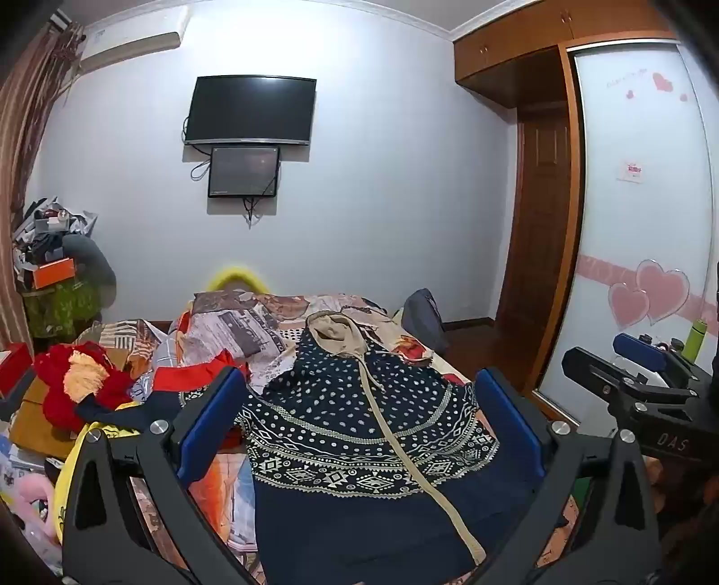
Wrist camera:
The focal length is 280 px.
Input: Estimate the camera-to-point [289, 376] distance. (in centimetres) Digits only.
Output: 57.6
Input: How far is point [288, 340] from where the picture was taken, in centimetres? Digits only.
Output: 81.0
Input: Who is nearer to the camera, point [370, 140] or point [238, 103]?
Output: point [238, 103]
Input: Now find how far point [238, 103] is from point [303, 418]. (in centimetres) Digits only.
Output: 155.9
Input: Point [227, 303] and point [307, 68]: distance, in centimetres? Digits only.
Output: 148.8
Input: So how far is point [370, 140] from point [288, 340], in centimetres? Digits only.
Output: 135.8
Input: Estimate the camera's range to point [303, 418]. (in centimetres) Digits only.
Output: 46.8
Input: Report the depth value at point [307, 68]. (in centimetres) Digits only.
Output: 127.0
